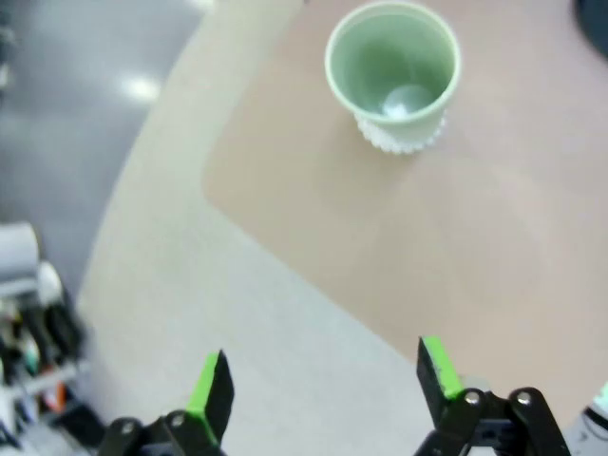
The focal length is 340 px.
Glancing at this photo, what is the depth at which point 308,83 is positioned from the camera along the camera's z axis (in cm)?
37.7

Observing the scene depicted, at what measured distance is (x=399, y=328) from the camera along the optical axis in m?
0.368

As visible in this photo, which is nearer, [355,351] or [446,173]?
[446,173]

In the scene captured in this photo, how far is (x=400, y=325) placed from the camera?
1.207 feet

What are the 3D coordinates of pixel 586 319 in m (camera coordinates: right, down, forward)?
(0.318, 0.096, 0.287)

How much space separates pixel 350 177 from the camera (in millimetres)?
371

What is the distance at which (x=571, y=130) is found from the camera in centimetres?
27.7

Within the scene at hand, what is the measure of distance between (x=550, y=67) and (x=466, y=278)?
0.255 meters

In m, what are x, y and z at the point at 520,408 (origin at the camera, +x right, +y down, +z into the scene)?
(0.065, 0.052, 0.080)

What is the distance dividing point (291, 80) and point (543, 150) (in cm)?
29.6

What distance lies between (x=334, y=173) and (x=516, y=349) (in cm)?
28.7

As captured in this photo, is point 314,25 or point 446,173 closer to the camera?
point 446,173

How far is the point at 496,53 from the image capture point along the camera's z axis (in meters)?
0.297

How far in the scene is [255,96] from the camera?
15.87 inches

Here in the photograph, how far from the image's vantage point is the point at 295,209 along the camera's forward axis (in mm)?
398

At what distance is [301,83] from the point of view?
379mm

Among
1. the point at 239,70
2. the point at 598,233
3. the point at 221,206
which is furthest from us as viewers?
the point at 239,70

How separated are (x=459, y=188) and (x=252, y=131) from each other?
0.817 feet

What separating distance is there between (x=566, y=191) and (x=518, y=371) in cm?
20.8

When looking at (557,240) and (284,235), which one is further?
(284,235)

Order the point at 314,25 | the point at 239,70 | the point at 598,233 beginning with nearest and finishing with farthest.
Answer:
the point at 598,233 < the point at 314,25 < the point at 239,70

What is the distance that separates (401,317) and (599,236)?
248 millimetres

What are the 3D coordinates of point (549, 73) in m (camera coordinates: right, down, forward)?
(0.266, -0.174, 0.277)
